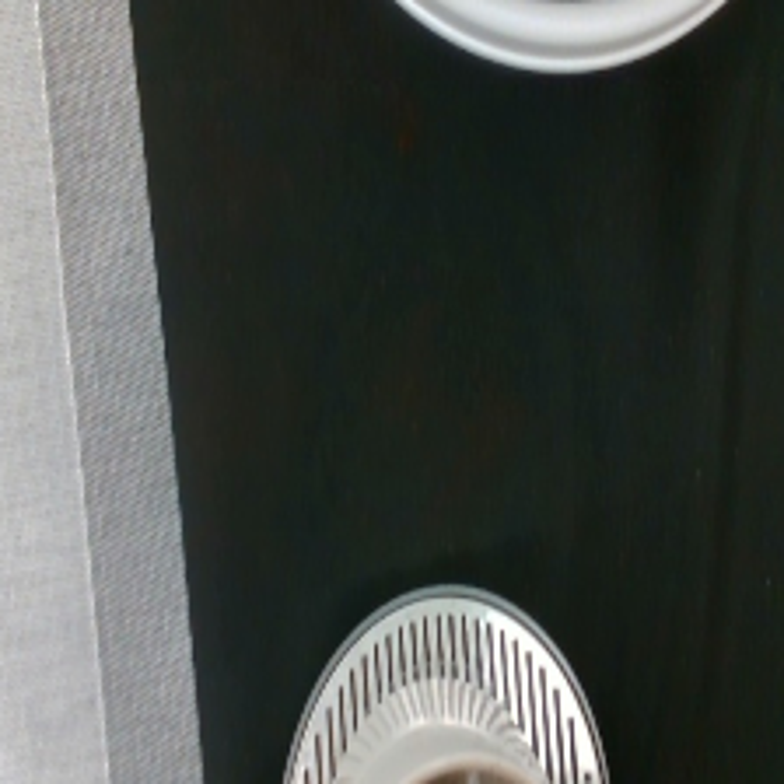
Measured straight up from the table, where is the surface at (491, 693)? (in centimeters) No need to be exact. about 2 centimetres
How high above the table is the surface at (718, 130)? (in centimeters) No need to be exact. about 0 centimetres
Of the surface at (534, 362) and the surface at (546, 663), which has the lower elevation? the surface at (534, 362)
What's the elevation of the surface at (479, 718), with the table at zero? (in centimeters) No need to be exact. about 4 centimetres
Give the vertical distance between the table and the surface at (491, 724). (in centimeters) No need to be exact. about 4 centimetres
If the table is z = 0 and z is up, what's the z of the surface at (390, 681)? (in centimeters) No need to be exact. about 2 centimetres
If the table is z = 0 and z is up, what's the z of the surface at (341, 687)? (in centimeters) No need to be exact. about 2 centimetres
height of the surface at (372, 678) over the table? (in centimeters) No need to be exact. about 2 centimetres
